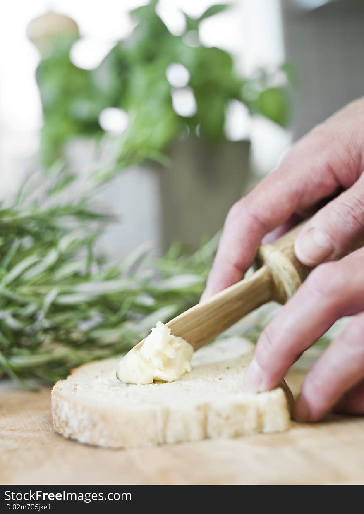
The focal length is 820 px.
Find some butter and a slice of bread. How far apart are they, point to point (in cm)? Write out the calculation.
Butter: at (156, 358), depth ≈ 41.1 cm
Slice of bread: at (169, 403), depth ≈ 37.6 cm
Difference in the image plane ≈ 1.8 cm
Depth difference = 41.1 − 37.6 = 3.5 cm
Straight-line distance = √(difference in the image plane² + depth difference²) = √(1.8² + 3.5²) = 3.9 cm
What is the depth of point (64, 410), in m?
0.388
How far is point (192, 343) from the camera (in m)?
0.425
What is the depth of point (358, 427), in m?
0.378
